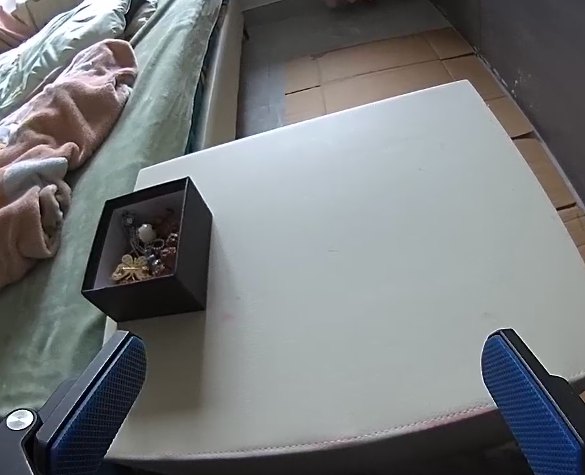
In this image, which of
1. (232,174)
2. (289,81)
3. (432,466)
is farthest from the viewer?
(289,81)

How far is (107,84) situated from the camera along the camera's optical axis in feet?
2.00

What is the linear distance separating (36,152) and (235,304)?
1.375 ft

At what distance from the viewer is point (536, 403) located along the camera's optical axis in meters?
0.07

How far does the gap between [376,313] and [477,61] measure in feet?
3.81

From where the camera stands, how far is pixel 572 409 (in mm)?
67

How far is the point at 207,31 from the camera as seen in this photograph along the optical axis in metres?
0.98

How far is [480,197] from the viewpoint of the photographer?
1.077 feet

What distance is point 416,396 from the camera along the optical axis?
251 millimetres

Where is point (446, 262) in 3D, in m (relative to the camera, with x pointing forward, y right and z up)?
(0.305, 0.122, -0.021)

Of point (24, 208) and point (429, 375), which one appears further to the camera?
point (24, 208)

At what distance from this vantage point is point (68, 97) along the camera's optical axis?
0.57m

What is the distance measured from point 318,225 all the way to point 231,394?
168 millimetres

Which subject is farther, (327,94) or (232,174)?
(327,94)

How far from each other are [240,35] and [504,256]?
142.5cm

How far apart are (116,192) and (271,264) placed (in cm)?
26.5

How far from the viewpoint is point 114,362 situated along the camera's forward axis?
0.311 feet

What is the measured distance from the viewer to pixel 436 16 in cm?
136.4

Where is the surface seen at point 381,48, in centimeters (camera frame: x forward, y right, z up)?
(130.8, 31.5, 67.7)

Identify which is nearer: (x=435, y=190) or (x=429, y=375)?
(x=429, y=375)

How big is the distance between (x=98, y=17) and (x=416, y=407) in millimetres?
1031

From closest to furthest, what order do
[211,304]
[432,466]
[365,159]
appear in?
[211,304], [365,159], [432,466]

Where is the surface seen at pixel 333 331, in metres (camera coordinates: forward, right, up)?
(0.301, 0.031, -0.072)
